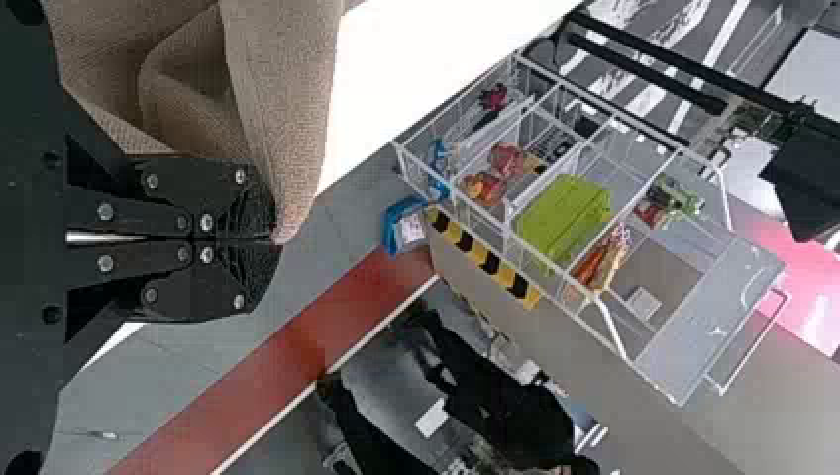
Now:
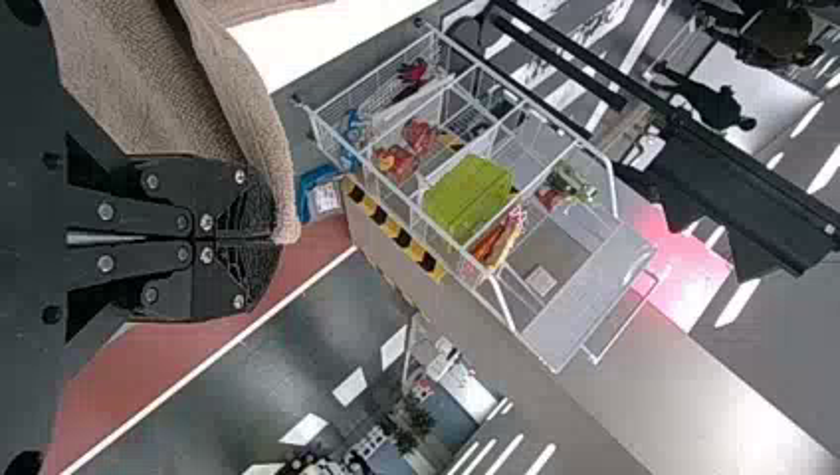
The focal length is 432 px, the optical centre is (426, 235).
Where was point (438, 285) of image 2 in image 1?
[531, 312]
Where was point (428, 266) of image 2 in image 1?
[519, 292]
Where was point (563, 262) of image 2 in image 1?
[668, 282]
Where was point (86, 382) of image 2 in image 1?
[200, 415]
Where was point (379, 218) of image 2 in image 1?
[464, 246]
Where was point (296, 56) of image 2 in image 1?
[433, 89]
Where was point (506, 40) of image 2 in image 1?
[581, 55]
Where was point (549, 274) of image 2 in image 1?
[652, 295]
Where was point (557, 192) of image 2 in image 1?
[660, 207]
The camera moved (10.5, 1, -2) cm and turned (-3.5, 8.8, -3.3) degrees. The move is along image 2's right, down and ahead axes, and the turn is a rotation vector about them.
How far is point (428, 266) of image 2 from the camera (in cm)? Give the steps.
Match in image 1: (519, 292)
Lens distortion: small
With the camera's turn undone = (519, 292) rotated by (3.5, -8.8, 3.3) degrees = (448, 268)
Parallax in x = 448 - 428 = 20 px
Pixels from centre = 448 - 426 = 22 px
Depth = (focal length × move right - pixels from centre × move ahead) / parallax = (432 × 10.5 - 22 × (-2)) / 20 = (4536 - (-44)) / 20 = 4580 / 20 = 229.0 cm
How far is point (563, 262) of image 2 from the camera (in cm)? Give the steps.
Match in image 1: (668, 282)
Lens distortion: small
With the camera's turn undone = (668, 282) rotated by (3.5, -8.8, 3.3) degrees = (584, 264)
Parallax in x = 584 - 563 = 21 px
Pixels from centre = 584 - 426 = 158 px
Depth = (focal length × move right - pixels from centre × move ahead) / parallax = (432 × 10.5 - 158 × (-2)) / 21 = (4536 - (-316)) / 21 = 4852 / 21 = 231.0 cm
